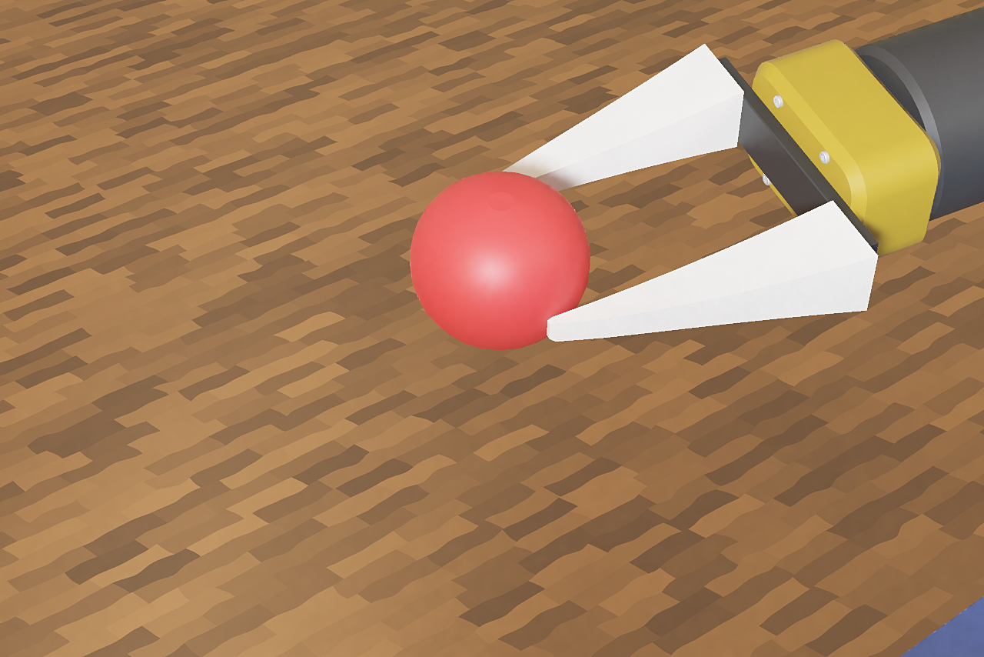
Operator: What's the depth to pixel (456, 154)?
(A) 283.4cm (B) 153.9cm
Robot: A
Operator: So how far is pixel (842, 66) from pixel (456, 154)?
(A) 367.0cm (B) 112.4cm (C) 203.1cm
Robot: C
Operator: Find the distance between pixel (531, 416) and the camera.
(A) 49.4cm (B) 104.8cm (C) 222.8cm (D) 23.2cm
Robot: C
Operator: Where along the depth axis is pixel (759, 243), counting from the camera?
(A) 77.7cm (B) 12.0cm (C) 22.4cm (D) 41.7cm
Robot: A
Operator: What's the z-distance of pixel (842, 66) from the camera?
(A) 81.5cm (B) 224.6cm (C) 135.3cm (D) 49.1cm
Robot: A
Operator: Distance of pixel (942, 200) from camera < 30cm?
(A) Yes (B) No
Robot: B
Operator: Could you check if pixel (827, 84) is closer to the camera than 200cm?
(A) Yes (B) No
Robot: A
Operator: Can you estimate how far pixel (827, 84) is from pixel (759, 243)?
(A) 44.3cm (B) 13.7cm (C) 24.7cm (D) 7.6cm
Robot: D
